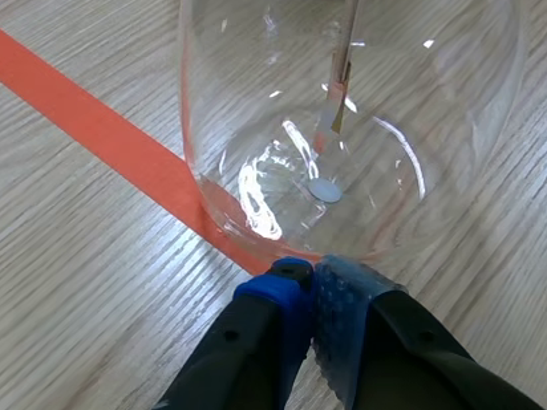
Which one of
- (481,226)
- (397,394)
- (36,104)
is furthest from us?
(36,104)

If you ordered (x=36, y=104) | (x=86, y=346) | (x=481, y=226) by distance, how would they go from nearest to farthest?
(x=86, y=346)
(x=481, y=226)
(x=36, y=104)

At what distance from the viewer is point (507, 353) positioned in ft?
0.51

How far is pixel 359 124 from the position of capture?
7.99 inches

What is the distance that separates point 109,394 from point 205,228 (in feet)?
0.20

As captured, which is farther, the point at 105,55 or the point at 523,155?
the point at 105,55

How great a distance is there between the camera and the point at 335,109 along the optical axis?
20.5cm

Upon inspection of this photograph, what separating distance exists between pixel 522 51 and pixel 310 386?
0.17m

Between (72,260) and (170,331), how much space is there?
42mm

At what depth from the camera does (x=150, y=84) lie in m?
0.22

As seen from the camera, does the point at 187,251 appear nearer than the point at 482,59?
Yes

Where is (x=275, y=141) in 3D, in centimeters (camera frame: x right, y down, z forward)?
(0.1, -2.3, 19.5)

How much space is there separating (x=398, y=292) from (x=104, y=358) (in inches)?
3.73

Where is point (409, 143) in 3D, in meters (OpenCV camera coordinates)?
(0.051, -0.023, 0.200)

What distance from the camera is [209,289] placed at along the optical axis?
16.5 centimetres

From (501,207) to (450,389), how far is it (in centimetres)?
12.6

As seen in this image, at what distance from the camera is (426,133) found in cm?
20.4

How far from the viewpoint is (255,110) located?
0.20 meters

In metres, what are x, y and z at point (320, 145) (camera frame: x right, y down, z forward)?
(0.017, -0.021, 0.194)

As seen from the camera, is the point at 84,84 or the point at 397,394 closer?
the point at 397,394

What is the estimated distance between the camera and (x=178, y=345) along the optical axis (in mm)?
155

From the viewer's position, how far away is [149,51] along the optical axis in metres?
0.23
